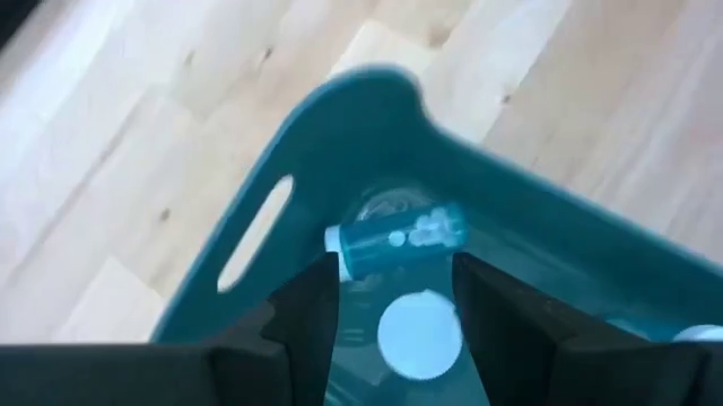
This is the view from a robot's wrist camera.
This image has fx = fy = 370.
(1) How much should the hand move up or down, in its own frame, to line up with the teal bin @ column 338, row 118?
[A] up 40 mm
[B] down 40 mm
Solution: A
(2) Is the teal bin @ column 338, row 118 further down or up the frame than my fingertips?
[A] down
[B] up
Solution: B
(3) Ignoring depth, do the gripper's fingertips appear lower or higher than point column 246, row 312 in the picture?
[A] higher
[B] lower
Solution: A
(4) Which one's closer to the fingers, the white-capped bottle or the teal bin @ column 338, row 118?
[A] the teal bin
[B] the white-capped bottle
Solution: B
